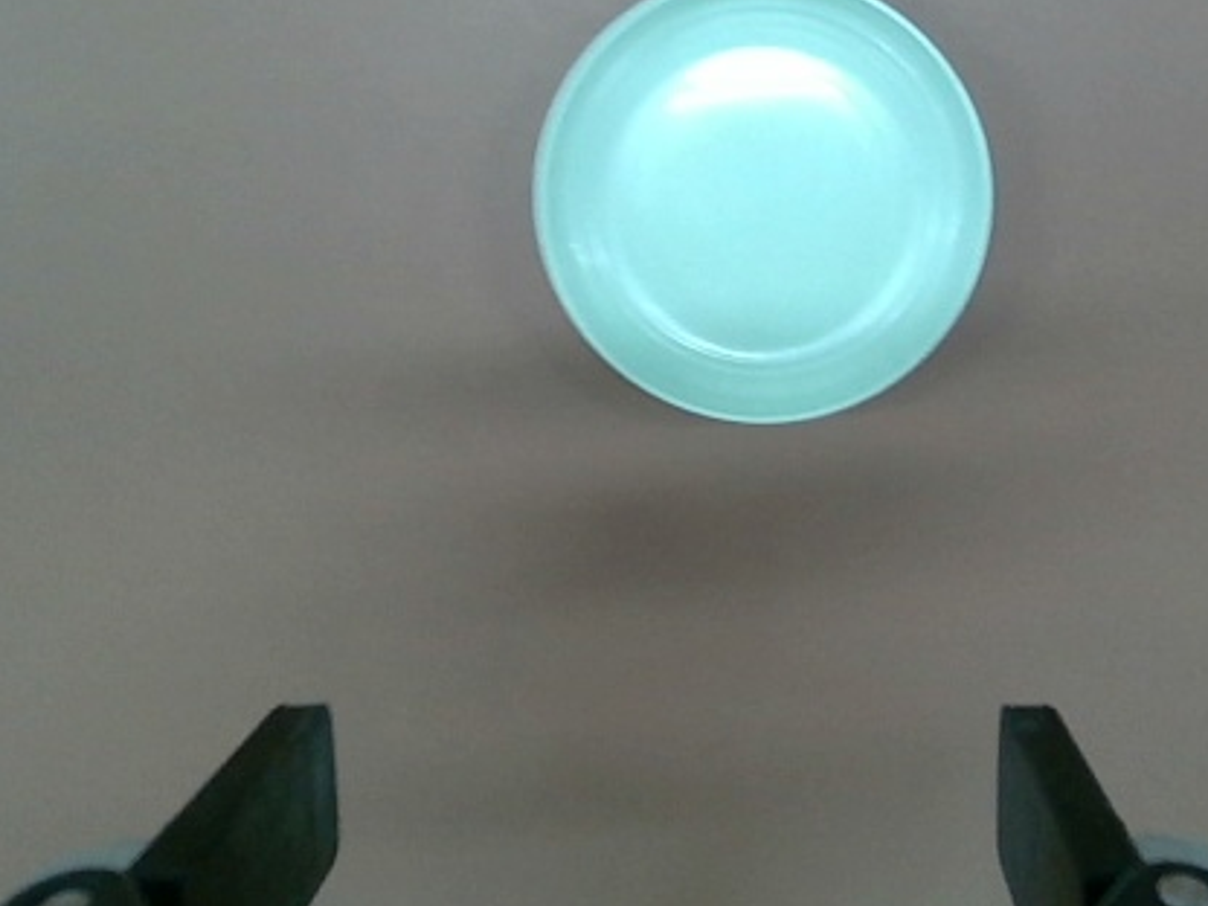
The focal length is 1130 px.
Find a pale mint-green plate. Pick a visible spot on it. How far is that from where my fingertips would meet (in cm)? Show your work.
Where the fingertips would meet: pixel (670, 728), depth: about 16.4 cm
Pale mint-green plate: pixel (762, 181), depth: about 50.9 cm
Ahead = object depth - fingertip depth = 50.9 - 16.4 = 34.5 cm
Right of the fingertips: about 2.0 cm
Down from the fingertips: about -11.7 cm
Distance = sqrt(ahead^2 + right^2 + down^2) = sqrt(34.5^2 + 2.0^2 + (-11.7)^2) = 36.5 cm
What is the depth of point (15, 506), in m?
0.533
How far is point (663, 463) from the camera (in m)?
0.535
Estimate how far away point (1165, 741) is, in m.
0.562
